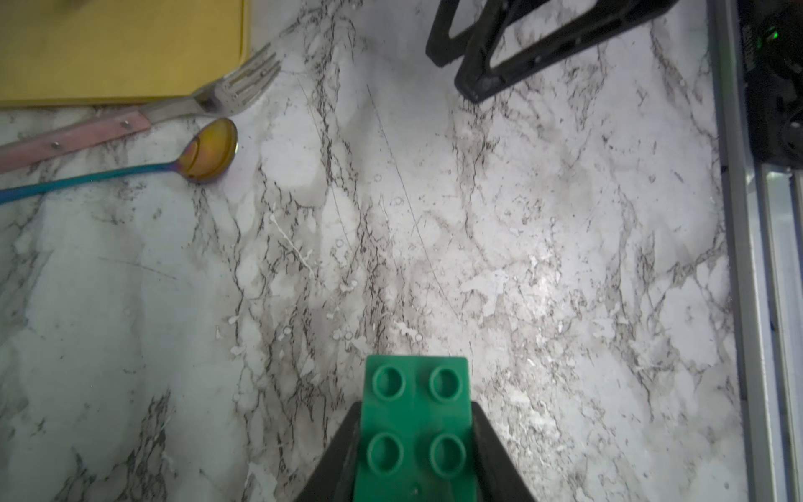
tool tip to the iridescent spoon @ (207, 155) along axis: 4.9 inches
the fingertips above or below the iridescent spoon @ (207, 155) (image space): below
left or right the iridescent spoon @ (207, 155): left
